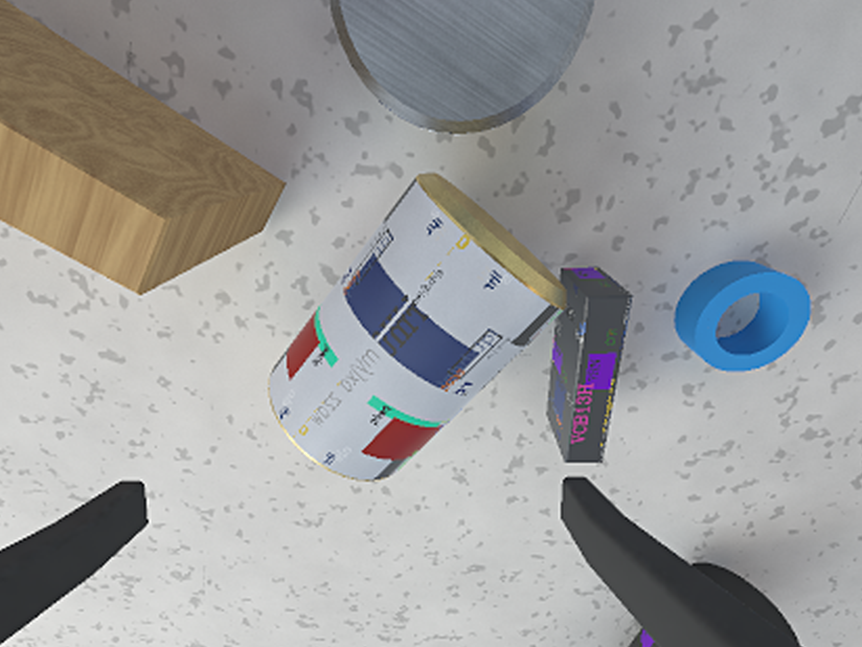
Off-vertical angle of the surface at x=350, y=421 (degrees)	83°
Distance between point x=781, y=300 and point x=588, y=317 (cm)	9.8 cm
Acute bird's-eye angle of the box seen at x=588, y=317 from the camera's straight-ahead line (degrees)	5°
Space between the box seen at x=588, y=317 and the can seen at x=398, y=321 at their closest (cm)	0.9 cm
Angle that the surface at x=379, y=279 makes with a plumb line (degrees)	43°
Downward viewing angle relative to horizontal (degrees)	66°
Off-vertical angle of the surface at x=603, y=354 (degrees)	90°
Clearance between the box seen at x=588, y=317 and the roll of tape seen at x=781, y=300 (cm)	4.2 cm
